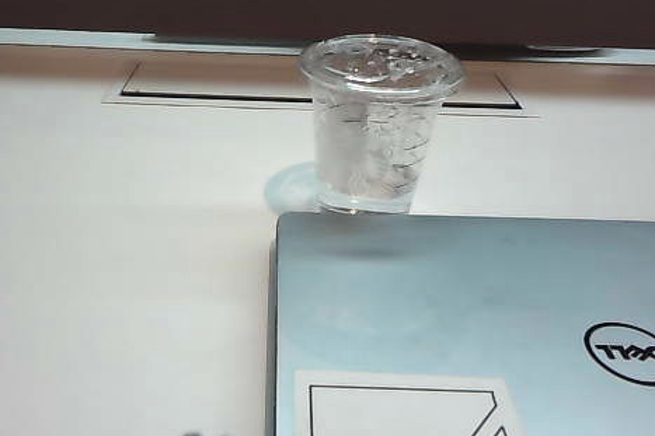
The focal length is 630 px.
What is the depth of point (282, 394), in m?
0.266
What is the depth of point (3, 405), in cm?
28.1
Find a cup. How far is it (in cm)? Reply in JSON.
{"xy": [380, 86], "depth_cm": 34.0}
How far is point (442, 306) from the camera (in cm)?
31.8
